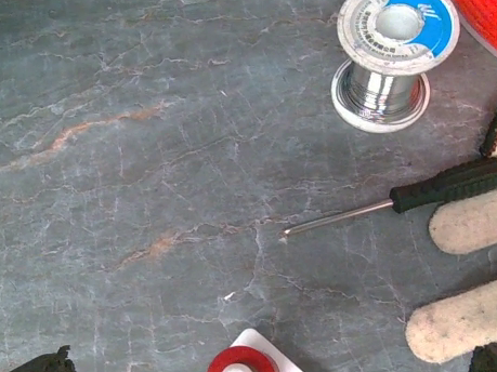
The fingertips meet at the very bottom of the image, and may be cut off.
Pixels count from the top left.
Compute the distance along the gripper's forward axis from the finger tips to the screwdriver. In inches, please. A rough figure will do. Leave out the unit. 6
In this wrist-cam shot, is the screwdriver on the left or the right side of the fingers? right
